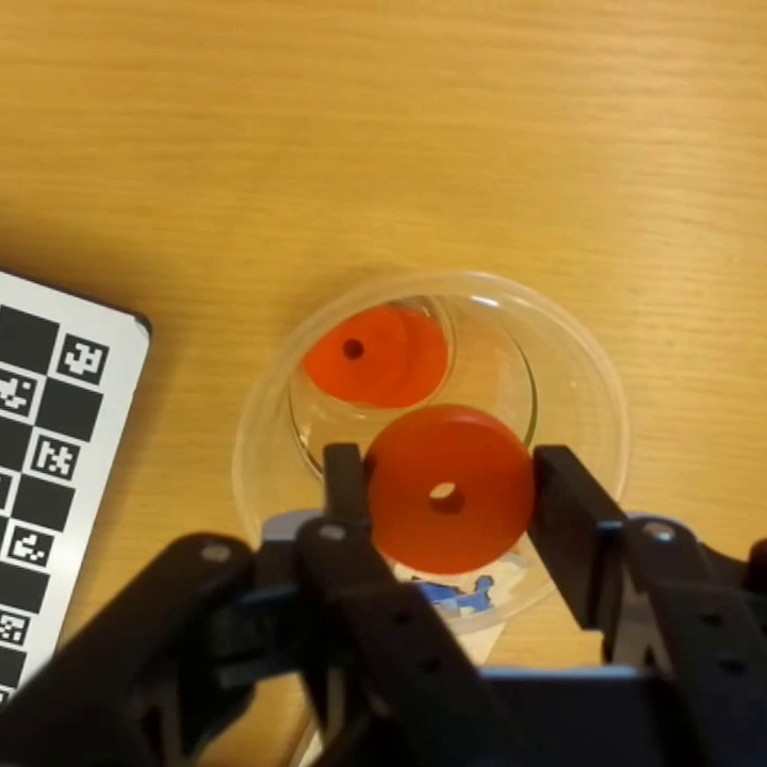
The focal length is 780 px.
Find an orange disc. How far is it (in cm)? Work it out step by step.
Pixel: (449, 464)
Edges: (444, 405), (457, 572)
Apparent span = sqrt((457 - 444)**2 + (572 - 405)**2) = 168 px
Real span ~ 3.7 cm
Distance from the camera = focal length * real span / apparent span = 780 * 3.7 / 168 = 17.2 cm
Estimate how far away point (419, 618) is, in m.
0.096
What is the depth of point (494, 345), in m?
0.291
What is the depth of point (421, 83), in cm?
26.1
